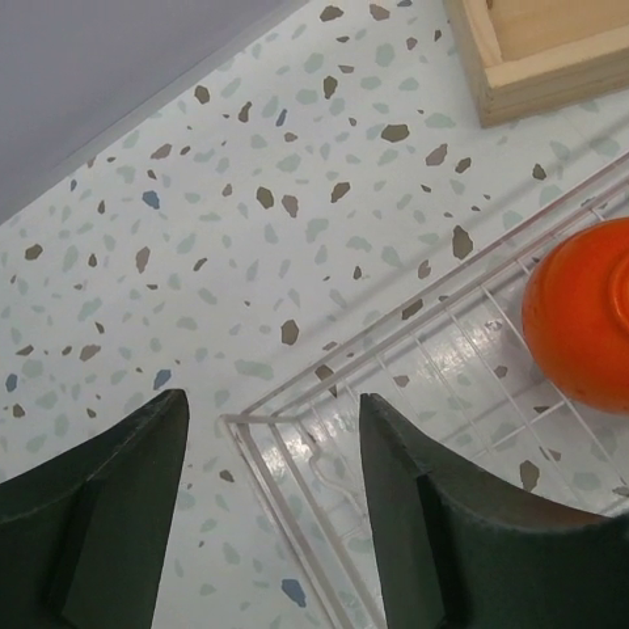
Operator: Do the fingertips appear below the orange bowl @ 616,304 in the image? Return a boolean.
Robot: True
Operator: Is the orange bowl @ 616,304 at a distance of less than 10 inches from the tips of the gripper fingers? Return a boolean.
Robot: True
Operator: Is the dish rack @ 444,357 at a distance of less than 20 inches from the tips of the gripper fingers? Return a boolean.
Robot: True
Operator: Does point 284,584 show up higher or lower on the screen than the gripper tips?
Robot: Lower
